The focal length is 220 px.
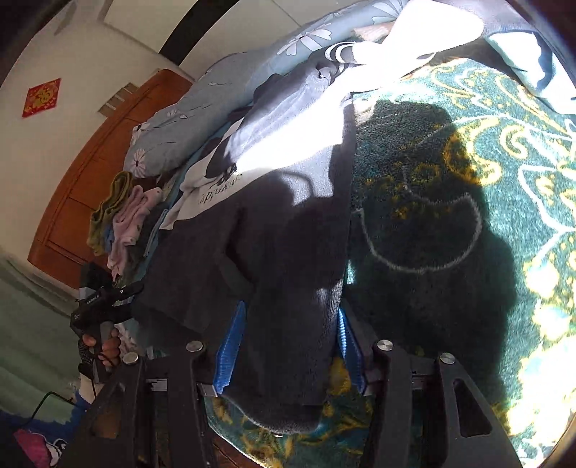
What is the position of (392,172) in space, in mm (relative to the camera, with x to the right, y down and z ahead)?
(68, -48, 124)

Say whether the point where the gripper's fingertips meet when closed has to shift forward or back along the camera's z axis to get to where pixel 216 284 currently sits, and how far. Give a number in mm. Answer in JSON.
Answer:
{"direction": "forward", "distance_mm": 51}

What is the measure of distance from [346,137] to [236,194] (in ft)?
0.433

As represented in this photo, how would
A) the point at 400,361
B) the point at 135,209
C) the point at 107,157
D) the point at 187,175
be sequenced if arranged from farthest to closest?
1. the point at 107,157
2. the point at 135,209
3. the point at 187,175
4. the point at 400,361

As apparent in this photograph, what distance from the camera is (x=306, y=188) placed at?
0.516 ft

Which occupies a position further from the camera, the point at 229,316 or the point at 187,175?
the point at 187,175

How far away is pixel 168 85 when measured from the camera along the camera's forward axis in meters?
1.221

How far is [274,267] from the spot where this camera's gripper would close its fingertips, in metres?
0.028

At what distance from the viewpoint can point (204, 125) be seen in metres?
0.671

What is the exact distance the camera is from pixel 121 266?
602 millimetres

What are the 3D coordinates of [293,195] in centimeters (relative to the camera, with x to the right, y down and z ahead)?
(0.5, -3.9, 16.2)

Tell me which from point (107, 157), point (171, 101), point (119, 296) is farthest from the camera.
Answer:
point (171, 101)

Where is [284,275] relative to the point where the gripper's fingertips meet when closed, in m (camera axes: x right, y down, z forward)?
(-0.002, -0.019, 0.004)

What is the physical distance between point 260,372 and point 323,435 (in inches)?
2.08

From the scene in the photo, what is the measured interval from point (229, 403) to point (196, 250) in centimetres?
16.6

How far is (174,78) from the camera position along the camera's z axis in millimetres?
1256

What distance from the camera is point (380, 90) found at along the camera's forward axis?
169 mm

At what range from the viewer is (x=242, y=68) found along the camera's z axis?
1.007m

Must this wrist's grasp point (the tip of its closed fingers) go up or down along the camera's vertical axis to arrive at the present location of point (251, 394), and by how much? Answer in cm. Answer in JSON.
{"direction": "down", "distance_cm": 4.7}

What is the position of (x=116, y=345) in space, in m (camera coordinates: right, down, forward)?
(-0.316, 0.183, 0.289)

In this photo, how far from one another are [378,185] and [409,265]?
0.058m

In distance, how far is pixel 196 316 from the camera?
186 mm

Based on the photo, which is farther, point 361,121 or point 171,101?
point 171,101

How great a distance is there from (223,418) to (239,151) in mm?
321

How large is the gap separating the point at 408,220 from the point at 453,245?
0.029 m

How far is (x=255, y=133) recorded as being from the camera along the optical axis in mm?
274

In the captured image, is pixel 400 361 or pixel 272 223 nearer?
pixel 400 361
